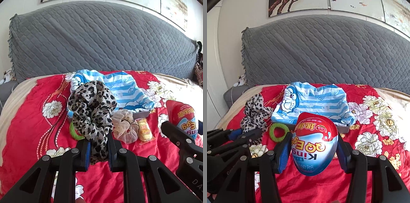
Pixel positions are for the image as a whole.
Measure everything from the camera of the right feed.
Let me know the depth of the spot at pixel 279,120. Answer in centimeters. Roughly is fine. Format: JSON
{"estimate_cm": 35}
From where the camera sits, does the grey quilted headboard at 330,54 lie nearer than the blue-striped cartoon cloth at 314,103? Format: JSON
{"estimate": false}
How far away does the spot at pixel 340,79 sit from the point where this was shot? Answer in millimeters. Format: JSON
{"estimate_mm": 701}
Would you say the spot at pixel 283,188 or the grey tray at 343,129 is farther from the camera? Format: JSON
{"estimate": "grey tray at 343,129"}
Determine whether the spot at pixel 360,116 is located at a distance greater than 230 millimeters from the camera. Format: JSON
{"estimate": true}
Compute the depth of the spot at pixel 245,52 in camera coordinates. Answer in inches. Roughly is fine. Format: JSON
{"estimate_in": 27}
